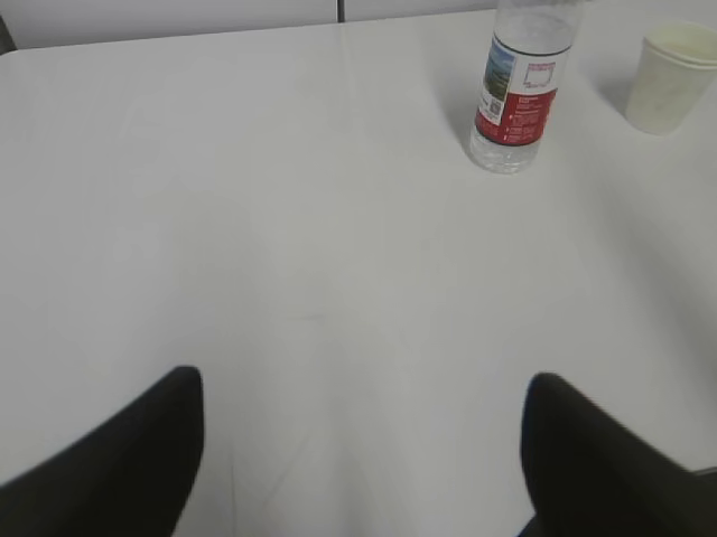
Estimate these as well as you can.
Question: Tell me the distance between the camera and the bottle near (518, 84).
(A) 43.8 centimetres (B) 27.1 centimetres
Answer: A

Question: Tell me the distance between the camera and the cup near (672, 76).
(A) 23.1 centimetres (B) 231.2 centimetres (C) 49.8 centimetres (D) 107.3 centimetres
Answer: C

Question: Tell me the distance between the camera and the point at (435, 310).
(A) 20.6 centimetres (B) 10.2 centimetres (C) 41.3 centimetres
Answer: C

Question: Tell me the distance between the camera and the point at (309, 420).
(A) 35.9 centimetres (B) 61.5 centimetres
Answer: A

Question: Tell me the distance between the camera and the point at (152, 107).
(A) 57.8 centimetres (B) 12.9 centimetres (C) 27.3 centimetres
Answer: A

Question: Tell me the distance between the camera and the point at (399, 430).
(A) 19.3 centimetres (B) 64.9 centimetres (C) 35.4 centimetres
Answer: C

